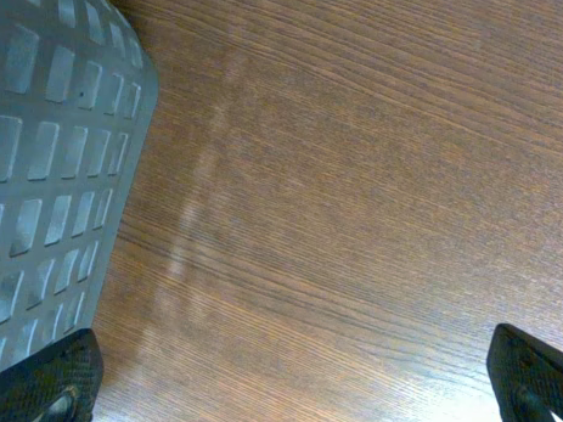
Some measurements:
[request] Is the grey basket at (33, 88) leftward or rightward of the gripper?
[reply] Left.
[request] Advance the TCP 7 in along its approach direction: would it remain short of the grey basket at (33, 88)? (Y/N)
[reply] N.
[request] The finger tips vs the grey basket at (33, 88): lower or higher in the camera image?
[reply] Lower.
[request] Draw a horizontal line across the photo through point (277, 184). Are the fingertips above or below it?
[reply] Below.
